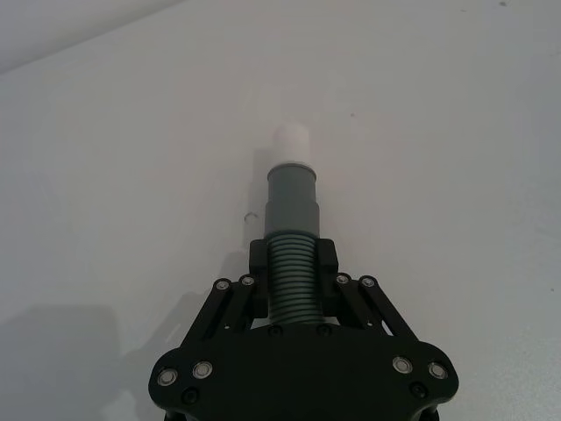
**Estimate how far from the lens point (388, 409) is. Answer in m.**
0.094 meters

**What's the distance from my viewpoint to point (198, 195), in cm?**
22.5 centimeters

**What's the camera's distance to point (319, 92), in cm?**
25.4 centimeters

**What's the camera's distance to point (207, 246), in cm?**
20.9 centimeters

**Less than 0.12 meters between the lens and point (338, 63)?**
nope

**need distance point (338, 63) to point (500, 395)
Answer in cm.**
23.3 centimeters

